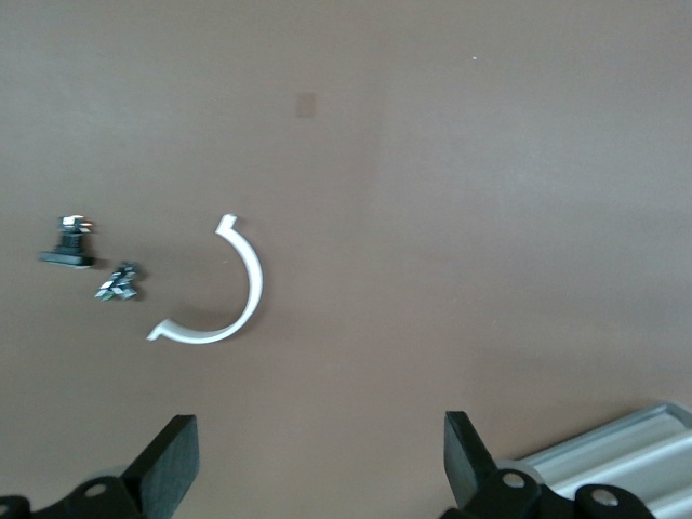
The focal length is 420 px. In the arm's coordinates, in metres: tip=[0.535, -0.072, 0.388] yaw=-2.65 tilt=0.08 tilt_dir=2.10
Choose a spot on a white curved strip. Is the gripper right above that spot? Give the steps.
White curved strip: at (169, 329)
Where the gripper would land: (340, 260)
Offset right in the picture ~ -0.227 m
Offset up in the picture ~ -0.085 m
Picture right, in the arm's axes = (cos(yaw), sin(yaw)) = (cos(-2.65), sin(-2.65)) = (-0.882, -0.472)
Picture up, in the arm's axes = (-sin(yaw), cos(yaw)) = (0.472, -0.882)
Move = offset right * picture right + offset up * picture up = -0.227 * (-0.882, -0.472) + (-0.085) * (0.472, -0.882) = (0.160, 0.182) m
Goal = tip + move = (0.535, -0.072) + (0.160, 0.182) = (0.695, 0.110) m
Length of the move = sqrt(0.160**2 + 0.182**2) = 0.242 m
Lined up (within 0.02 m)? 0.242 >= 0.02, so no
